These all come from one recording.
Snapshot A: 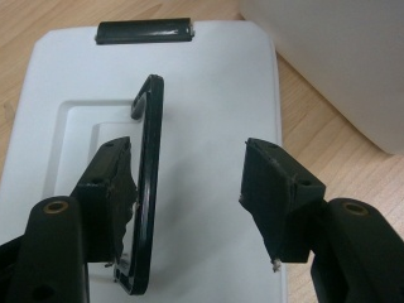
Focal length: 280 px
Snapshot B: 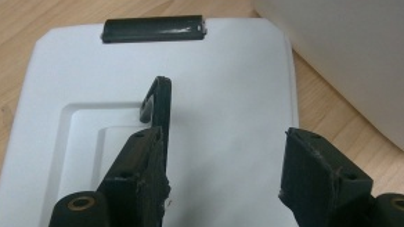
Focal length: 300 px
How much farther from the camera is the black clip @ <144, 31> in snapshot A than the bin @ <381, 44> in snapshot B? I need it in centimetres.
5 cm

